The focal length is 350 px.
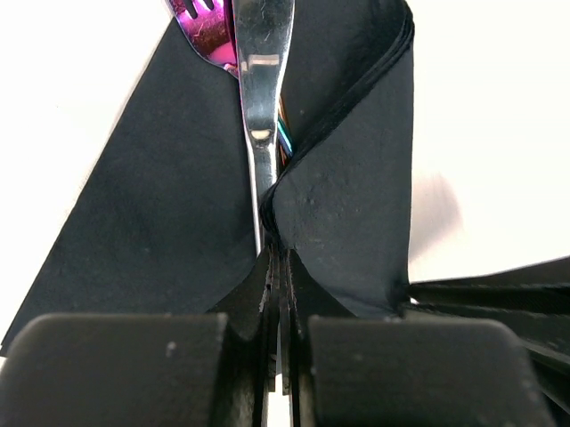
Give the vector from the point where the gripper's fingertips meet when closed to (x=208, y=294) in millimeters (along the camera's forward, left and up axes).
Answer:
(7, 31, -17)

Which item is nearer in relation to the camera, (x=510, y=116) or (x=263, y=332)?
(x=263, y=332)

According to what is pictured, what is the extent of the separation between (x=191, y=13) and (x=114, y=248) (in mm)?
92

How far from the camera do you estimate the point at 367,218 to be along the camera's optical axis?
6.61 inches

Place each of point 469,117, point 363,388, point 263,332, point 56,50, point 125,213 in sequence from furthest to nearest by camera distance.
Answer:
point 469,117, point 125,213, point 56,50, point 263,332, point 363,388

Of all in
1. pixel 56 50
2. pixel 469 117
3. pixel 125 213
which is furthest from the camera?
pixel 469 117

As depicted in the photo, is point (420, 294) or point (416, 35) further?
point (420, 294)

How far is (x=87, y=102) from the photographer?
0.398 ft

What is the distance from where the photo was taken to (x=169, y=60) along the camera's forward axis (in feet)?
0.410

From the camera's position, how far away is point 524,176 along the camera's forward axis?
20.2cm

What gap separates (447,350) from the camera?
3.2 centimetres

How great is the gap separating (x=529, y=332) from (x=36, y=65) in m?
0.196

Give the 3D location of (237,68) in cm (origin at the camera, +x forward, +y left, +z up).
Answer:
(12.9, 1.8, 5.4)

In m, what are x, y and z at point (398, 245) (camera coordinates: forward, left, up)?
(0.181, -0.058, -0.015)

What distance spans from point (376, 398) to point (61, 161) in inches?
5.23

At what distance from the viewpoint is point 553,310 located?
0.133 m

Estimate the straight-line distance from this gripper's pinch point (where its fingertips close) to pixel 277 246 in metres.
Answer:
0.005

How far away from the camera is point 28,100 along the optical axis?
0.116 metres

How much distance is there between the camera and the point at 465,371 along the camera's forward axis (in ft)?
0.103

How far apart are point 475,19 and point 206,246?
0.164m

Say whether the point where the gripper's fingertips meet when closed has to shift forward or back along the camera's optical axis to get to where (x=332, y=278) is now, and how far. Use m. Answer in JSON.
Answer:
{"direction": "forward", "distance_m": 0.021}

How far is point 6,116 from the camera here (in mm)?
115

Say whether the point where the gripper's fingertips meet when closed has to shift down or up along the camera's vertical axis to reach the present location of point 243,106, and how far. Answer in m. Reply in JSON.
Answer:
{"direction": "up", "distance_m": 0.060}

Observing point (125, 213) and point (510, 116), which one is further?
point (510, 116)

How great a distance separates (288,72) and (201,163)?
0.049 meters

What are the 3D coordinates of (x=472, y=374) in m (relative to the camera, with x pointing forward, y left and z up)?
(0.031, -0.017, -0.014)
